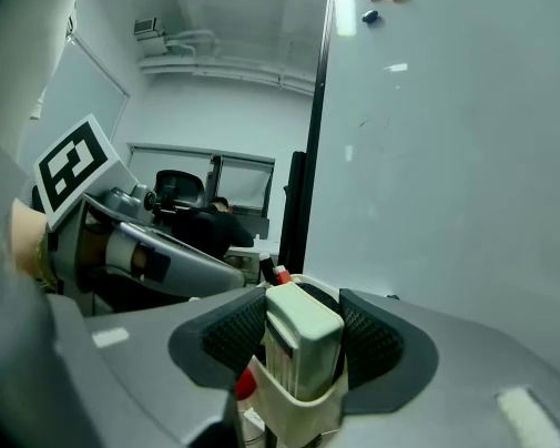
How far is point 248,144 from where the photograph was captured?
211.9 centimetres

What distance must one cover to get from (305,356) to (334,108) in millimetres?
257

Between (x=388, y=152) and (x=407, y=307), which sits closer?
(x=407, y=307)

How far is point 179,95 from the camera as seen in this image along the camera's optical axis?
6.305 ft

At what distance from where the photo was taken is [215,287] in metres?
0.121

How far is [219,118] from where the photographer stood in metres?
2.030

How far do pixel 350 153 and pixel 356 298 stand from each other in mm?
146

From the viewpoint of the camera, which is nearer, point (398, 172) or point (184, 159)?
point (398, 172)

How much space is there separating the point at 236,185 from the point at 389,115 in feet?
7.790

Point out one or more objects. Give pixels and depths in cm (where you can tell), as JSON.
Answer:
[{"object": "pale whiteboard eraser", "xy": [304, 353], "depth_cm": 8.2}, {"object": "white whiteboard box", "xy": [294, 417]}]

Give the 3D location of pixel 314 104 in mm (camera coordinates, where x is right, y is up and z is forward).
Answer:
(48, 179, 211)

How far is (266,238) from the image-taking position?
83.73 inches

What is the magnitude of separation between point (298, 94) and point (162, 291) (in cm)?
268.5

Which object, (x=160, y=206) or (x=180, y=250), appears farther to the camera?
(x=160, y=206)

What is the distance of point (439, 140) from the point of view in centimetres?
8.8

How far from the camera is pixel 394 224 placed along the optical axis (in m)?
0.122

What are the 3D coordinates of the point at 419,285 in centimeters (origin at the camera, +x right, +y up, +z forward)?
(10.6, -5.1, 10.1)

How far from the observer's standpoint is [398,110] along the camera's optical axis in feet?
0.377
